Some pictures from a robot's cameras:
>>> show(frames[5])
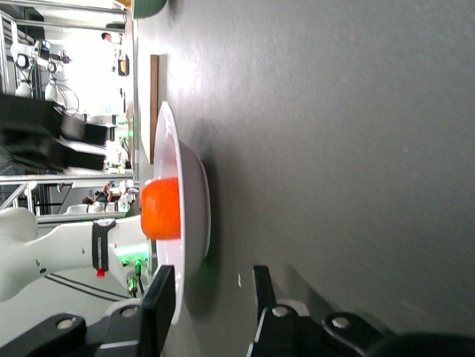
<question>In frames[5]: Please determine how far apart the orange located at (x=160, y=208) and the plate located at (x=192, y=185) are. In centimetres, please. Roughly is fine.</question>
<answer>6 cm.</answer>
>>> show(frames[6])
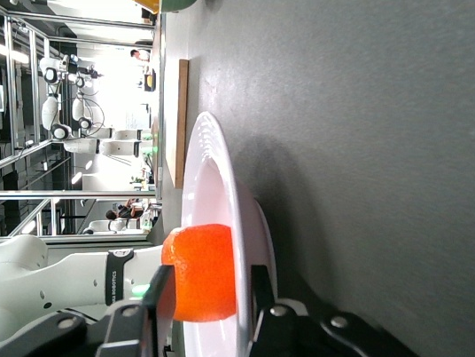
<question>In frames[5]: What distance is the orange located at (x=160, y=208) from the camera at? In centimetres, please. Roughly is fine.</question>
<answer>33 cm.</answer>
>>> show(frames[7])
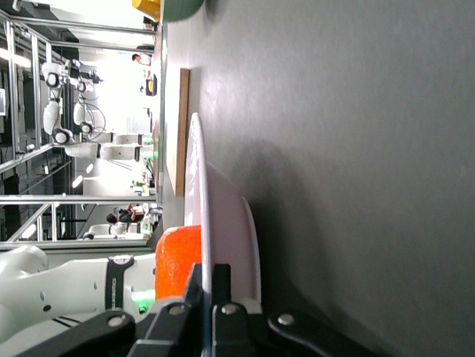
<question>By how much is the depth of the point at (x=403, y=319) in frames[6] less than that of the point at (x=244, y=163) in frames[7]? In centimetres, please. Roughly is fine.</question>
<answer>15 cm.</answer>
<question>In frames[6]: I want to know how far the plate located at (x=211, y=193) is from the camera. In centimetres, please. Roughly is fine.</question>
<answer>28 cm.</answer>
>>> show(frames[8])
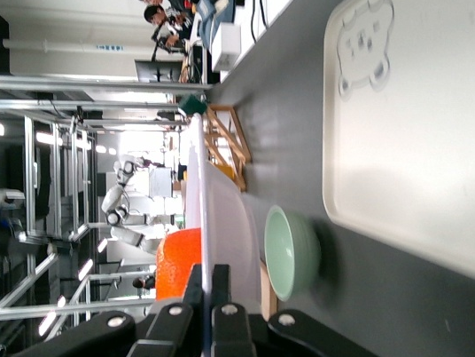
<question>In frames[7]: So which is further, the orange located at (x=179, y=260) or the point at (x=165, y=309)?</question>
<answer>The orange located at (x=179, y=260).</answer>
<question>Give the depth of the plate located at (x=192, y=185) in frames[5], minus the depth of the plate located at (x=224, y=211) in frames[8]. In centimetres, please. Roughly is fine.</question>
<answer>11 cm.</answer>
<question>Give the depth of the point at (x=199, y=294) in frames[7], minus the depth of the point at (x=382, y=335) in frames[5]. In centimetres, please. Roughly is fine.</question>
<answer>3 cm.</answer>
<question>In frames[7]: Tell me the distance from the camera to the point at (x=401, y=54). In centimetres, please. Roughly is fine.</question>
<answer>10 cm.</answer>
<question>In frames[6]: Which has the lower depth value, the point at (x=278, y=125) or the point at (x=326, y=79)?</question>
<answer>The point at (x=326, y=79).</answer>
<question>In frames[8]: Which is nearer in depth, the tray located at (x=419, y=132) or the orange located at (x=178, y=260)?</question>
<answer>The orange.</answer>
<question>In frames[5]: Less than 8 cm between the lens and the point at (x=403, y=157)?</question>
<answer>Nope.</answer>
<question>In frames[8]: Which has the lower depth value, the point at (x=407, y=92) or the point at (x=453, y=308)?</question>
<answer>The point at (x=453, y=308).</answer>
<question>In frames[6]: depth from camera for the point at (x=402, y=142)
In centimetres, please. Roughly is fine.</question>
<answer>10 cm.</answer>
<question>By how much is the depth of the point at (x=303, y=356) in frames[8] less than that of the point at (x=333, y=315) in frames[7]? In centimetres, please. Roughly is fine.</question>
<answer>4 cm.</answer>
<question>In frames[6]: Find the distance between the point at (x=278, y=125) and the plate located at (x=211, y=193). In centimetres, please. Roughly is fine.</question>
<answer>10 cm.</answer>
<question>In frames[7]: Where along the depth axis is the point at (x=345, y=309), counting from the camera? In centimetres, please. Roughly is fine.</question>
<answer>13 cm.</answer>
